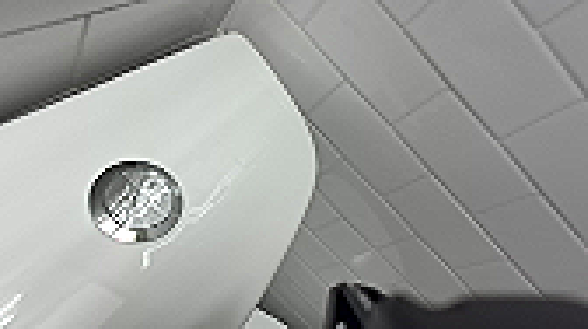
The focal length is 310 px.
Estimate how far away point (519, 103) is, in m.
0.300
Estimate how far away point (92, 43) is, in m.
0.231
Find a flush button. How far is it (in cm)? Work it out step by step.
Pixel: (134, 201)
Edges: (134, 162), (134, 243)
Size in the image = 243 − 162 = 81 px
Actual size ≈ 5.6 cm
Depth = focal length × actual size / size in the image = 310 × 5.6 / 81 = 21.4 cm
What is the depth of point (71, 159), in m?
0.199
